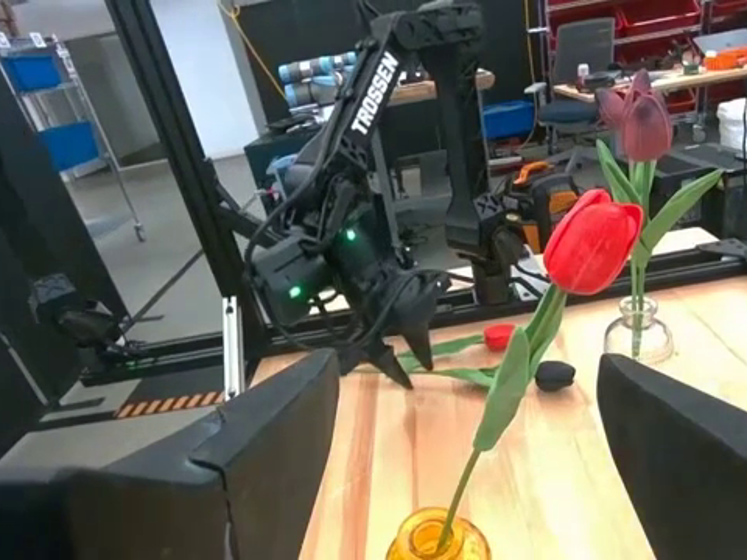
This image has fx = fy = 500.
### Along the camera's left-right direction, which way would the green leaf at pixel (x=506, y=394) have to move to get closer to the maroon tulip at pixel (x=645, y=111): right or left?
right

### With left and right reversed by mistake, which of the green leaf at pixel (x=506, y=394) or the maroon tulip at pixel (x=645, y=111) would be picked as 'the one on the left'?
the maroon tulip

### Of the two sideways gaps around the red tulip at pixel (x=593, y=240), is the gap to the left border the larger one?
yes

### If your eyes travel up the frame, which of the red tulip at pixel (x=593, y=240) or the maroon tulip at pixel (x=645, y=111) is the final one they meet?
the maroon tulip

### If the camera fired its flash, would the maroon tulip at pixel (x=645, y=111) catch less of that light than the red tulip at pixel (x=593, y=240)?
yes

